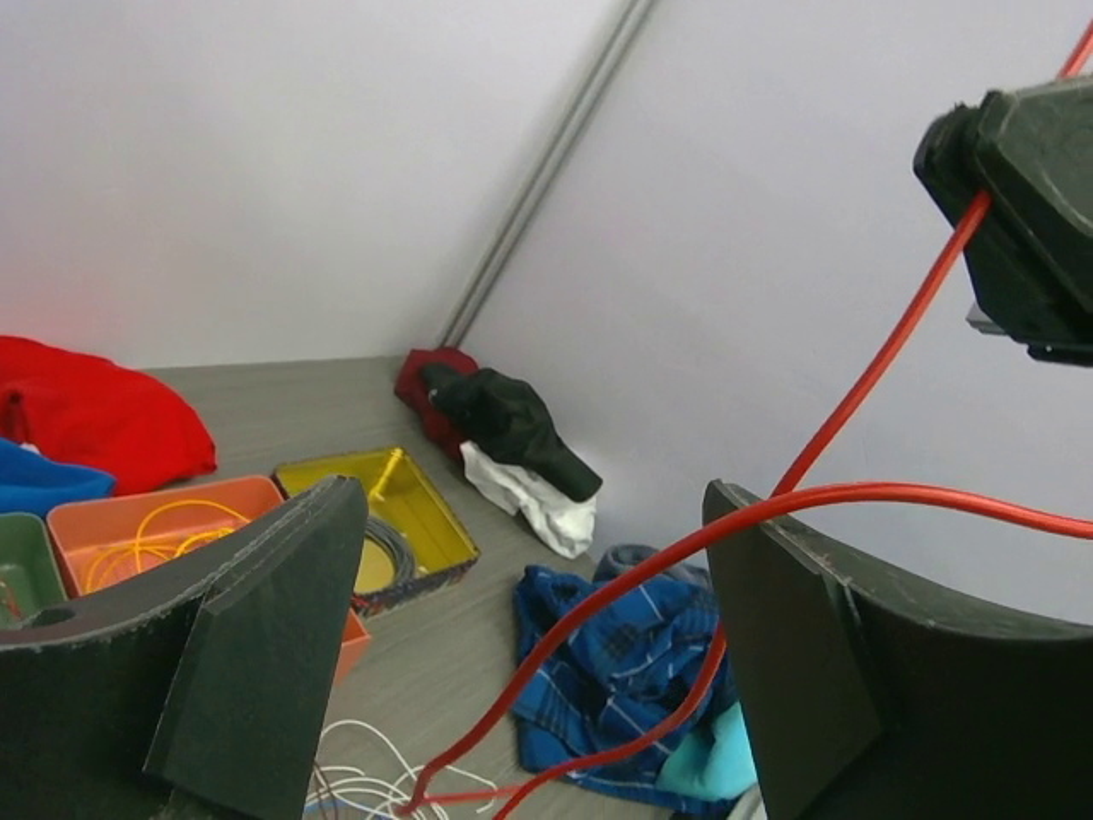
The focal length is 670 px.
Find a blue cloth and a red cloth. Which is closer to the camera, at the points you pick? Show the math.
Blue cloth: at (36, 482), depth: about 52.0 cm
Red cloth: at (96, 414), depth: about 59.3 cm
Depths: 52.0 < 59.3
Closer: blue cloth
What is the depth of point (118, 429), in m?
0.601
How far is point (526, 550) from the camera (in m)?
0.849
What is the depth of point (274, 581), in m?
0.098
